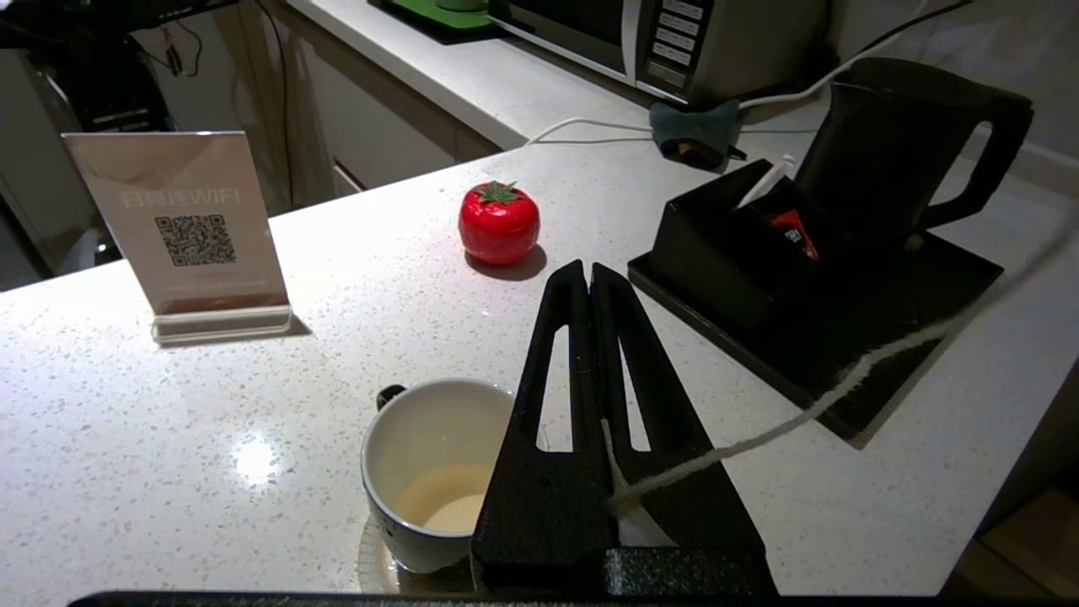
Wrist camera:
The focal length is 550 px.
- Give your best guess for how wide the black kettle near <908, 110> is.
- 18.0 cm
